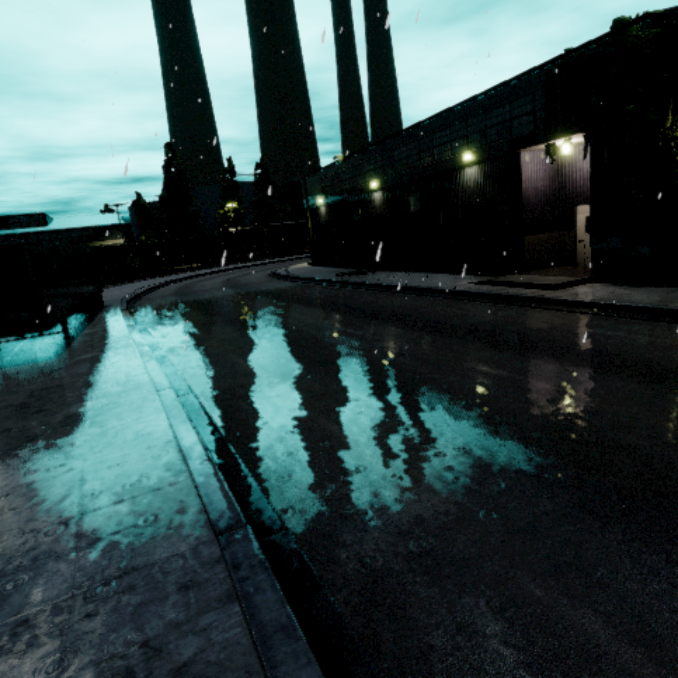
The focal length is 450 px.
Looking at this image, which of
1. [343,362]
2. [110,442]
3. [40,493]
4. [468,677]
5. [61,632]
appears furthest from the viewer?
[343,362]

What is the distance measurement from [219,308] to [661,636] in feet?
70.7

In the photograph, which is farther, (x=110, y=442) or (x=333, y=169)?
(x=333, y=169)

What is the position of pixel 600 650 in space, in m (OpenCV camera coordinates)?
(1.84, 2.19, 3.28)

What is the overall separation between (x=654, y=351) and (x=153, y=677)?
32.3 feet

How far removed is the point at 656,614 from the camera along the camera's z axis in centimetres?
350

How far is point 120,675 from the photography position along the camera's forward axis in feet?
10.6

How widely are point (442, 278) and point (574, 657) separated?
64.4ft

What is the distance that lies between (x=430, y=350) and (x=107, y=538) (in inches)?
315

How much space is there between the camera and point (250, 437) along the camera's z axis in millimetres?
7402

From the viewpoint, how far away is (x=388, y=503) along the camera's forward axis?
5.24 m

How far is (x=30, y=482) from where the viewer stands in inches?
244

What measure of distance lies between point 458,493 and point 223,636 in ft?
9.53

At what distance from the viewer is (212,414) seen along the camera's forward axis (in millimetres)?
8564

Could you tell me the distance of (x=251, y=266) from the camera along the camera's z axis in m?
56.6

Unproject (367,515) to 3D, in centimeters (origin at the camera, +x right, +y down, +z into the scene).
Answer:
(31, 193, 506)

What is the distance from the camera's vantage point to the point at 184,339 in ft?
52.6

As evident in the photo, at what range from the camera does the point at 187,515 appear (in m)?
5.00

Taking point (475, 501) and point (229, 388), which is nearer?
point (475, 501)

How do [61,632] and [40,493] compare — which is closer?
[61,632]

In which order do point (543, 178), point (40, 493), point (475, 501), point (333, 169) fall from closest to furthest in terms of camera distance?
point (475, 501) → point (40, 493) → point (543, 178) → point (333, 169)

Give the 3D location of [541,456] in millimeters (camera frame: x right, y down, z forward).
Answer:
(2577, 1484, 5802)

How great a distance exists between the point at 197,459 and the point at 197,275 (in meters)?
46.0
